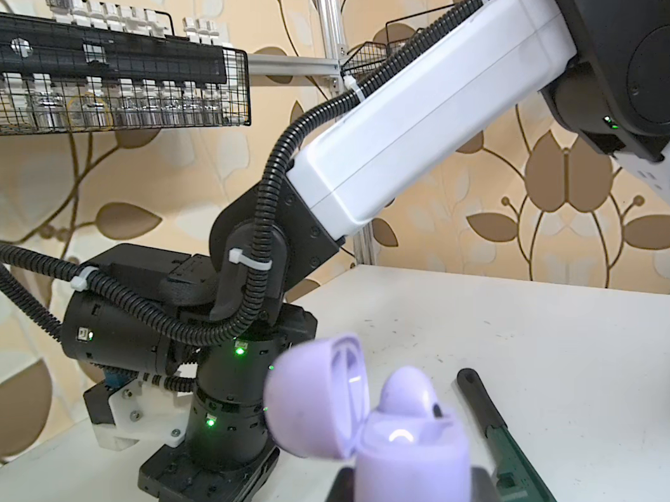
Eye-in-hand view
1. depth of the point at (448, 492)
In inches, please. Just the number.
2.5
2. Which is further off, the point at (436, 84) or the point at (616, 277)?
point at (616, 277)
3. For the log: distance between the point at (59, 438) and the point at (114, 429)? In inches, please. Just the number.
11.1
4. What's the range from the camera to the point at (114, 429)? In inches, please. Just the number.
14.1
